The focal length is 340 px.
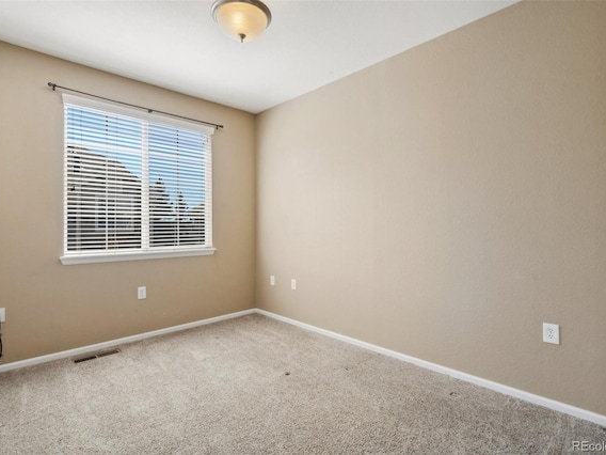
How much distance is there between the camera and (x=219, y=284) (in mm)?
3979

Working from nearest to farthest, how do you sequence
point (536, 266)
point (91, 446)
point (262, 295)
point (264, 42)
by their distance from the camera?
point (91, 446), point (536, 266), point (264, 42), point (262, 295)

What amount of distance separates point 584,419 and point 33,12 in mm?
4304

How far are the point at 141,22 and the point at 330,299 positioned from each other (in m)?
2.81

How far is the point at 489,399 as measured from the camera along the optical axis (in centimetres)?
219

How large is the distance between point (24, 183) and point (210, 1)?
6.70 feet

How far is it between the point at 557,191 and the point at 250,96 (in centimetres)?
299

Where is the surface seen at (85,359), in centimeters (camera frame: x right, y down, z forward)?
(-183, 111, 283)

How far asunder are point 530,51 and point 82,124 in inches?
138

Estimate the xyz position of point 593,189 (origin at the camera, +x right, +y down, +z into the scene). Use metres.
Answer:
(1.65, -0.22, 1.95)

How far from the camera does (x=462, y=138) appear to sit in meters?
2.48

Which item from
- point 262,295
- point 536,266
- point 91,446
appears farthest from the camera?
point 262,295

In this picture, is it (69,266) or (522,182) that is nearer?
(522,182)

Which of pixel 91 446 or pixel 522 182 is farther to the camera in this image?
pixel 522 182

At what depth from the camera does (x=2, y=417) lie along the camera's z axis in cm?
199

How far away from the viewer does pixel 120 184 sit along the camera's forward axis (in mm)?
3204

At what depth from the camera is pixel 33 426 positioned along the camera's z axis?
190 cm

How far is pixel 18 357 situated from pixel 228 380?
1734mm

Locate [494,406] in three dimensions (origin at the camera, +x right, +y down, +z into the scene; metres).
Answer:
(1.18, 1.11, 2.11)

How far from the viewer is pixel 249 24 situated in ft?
6.99

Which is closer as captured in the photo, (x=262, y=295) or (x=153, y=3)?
(x=153, y=3)

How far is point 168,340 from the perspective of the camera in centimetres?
332

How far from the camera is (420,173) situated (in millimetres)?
2720
